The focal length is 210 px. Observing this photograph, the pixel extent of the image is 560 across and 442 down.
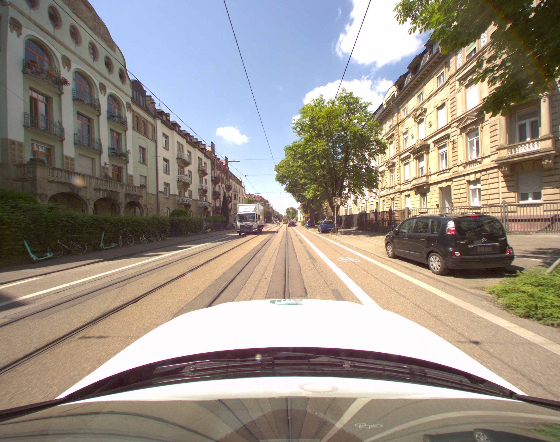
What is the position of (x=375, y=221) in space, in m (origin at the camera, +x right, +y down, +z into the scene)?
(9.28, 0.18, 21.30)

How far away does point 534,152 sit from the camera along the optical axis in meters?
12.4

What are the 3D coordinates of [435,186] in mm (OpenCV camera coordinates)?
(15027, -3221, 20736)

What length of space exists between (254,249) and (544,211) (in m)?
17.5

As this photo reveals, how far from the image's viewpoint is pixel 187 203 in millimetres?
33633

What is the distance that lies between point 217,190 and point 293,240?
42.4 m

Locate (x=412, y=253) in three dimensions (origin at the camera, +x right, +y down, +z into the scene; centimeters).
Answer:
(409, 104, 666)

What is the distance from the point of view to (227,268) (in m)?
6.67

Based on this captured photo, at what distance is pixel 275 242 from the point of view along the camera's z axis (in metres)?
14.3

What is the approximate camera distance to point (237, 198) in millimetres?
68535

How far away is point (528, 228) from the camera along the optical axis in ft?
43.3

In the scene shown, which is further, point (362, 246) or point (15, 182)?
point (15, 182)

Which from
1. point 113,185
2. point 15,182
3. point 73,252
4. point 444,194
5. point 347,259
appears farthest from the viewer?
point 444,194

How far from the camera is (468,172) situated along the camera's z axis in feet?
54.9

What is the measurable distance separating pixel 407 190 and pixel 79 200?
3274 centimetres

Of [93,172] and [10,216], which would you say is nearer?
[10,216]

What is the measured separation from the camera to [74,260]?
30.8ft

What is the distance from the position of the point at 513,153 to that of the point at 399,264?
13.1 m

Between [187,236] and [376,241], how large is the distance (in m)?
18.9

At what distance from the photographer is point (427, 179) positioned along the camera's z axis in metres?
21.5

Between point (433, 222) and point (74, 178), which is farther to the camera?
point (74, 178)

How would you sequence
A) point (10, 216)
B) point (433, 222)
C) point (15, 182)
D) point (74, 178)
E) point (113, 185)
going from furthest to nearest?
point (113, 185) → point (74, 178) → point (15, 182) → point (10, 216) → point (433, 222)

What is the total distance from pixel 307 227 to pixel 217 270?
113 feet
